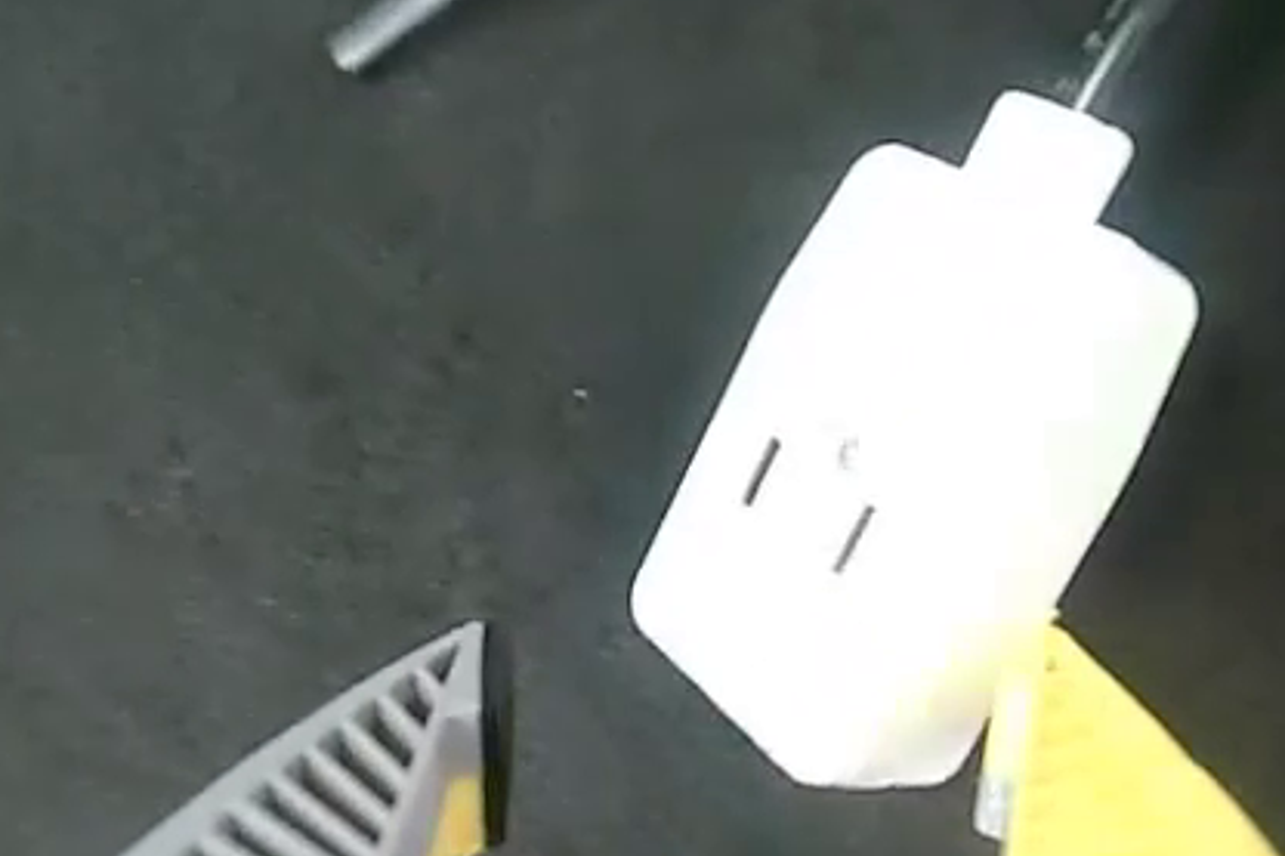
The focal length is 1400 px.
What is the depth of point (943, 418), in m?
0.112
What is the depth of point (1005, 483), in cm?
11.3
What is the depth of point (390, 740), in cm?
11.1
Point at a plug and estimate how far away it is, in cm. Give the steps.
Position in the image: (925, 437)
Opposite edges: (759, 744), (1092, 119)
Apparent span = sqrt((1092 - 759)^2 + (744 - 119)^2) = 708 px
Real span: about 5.8 cm
Distance from the camera = focal length * real span / apparent span = 1400 * 5.8 / 708 = 11.5 cm
